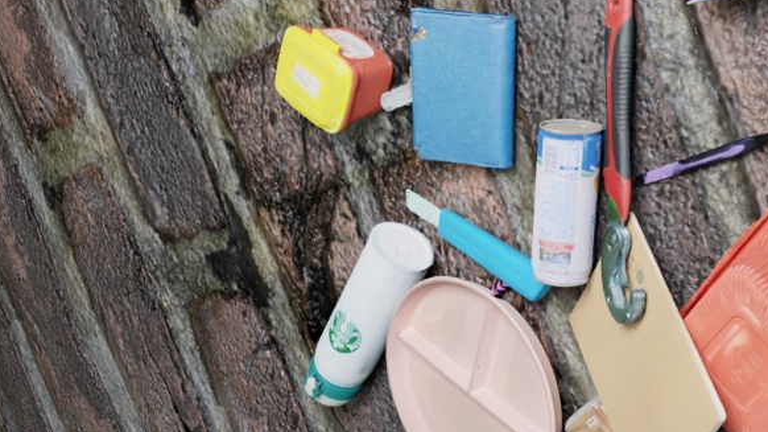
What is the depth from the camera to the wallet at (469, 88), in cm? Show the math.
Edges: (463, 12), (460, 164)
Real size across the view ~ 13.5 cm
Apparent size = sqrt((463 - 460)**2 + (164 - 12)**2) = 152 px
Focal length ~ 1210 px
Depth = focal length * real size / apparent size = 1210 * 13.5 / 152 = 107.5 cm
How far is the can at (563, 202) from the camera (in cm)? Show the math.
Edges: (570, 118), (559, 287)
Real size across the view ~ 14.4 cm
Apparent size = sqrt((570 - 559)**2 + (287 - 118)**2) = 169 px
Depth = focal length * real size / apparent size = 1210 * 14.4 / 169 = 103.1 cm
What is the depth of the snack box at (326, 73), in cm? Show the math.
Edges: (274, 79), (391, 79)
Real size across the view ~ 11.0 cm
Apparent size = 391 - 274 = 117 px
Depth = focal length * real size / apparent size = 1210 * 11.0 / 117 = 113.8 cm
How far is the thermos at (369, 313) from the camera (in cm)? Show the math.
Edges: (412, 227), (323, 405)
Real size across the view ~ 20.4 cm
Apparent size = sqrt((412 - 323)**2 + (405 - 227)**2) = 199 px
Depth = focal length * real size / apparent size = 1210 * 20.4 / 199 = 124.0 cm
